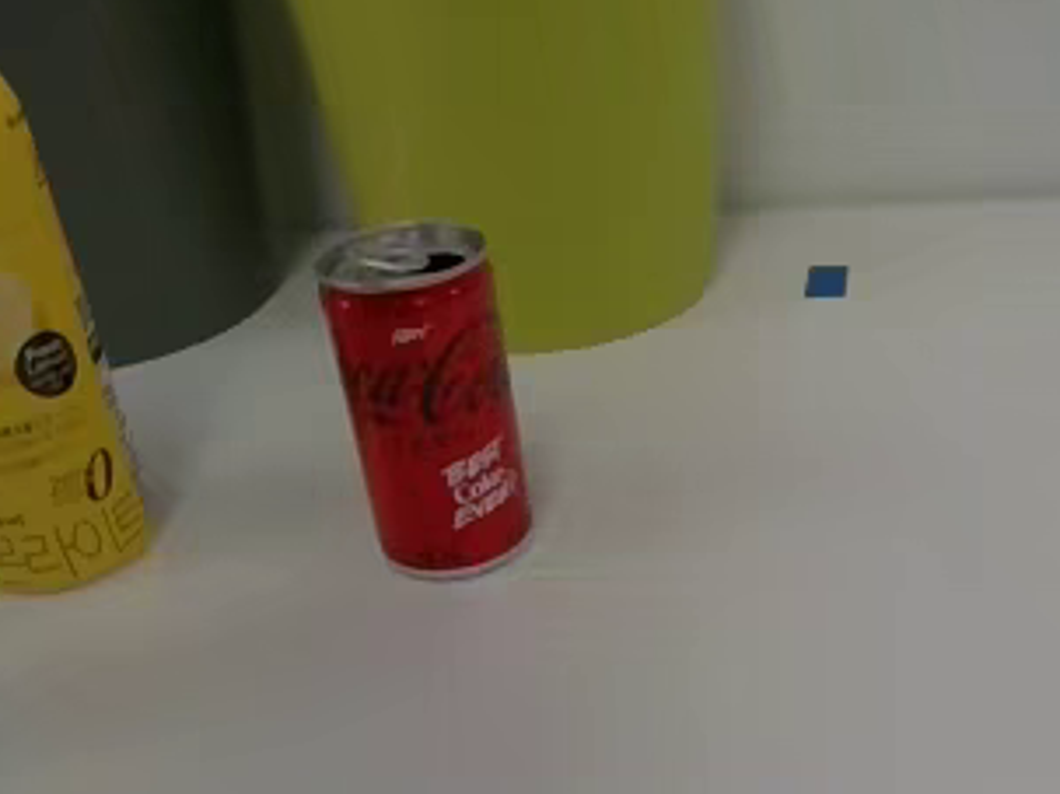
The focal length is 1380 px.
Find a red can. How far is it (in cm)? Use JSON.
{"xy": [428, 403], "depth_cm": 41.4}
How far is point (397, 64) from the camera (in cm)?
52.8
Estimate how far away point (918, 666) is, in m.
0.39
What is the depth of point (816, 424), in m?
0.52
